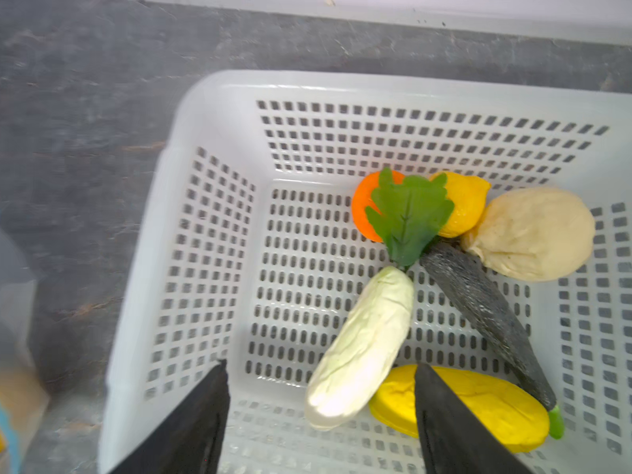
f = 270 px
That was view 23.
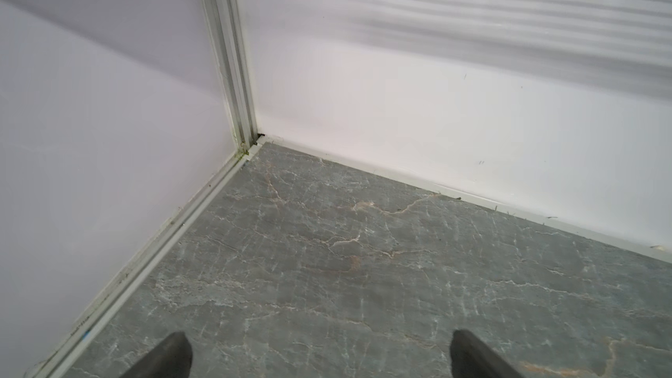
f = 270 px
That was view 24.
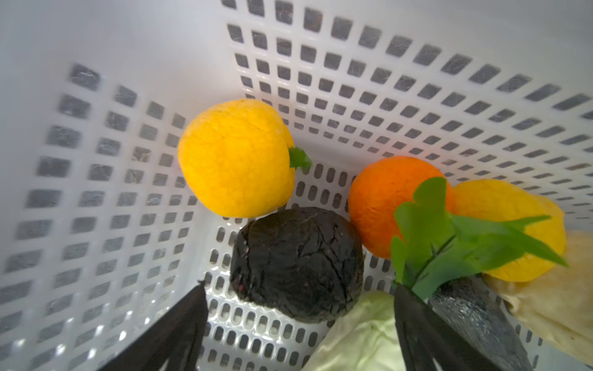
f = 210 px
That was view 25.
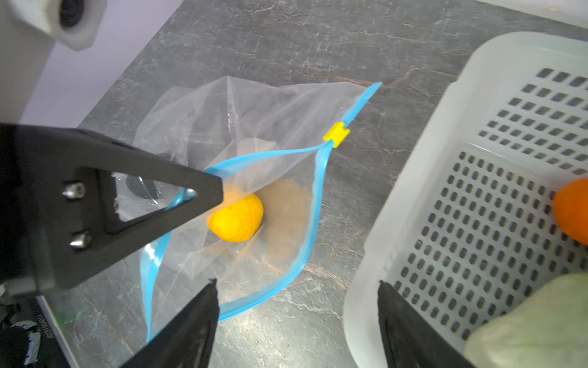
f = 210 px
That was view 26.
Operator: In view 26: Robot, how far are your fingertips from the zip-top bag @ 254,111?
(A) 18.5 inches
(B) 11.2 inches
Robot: (B) 11.2 inches
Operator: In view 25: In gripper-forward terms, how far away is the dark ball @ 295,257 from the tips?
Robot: 0.5 inches.
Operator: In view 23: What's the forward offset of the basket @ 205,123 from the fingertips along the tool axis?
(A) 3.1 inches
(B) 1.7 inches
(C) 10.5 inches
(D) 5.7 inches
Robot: (D) 5.7 inches
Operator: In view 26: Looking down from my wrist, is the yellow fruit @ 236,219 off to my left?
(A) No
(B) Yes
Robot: (B) Yes
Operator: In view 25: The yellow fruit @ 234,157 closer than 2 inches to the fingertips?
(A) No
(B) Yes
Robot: (A) No
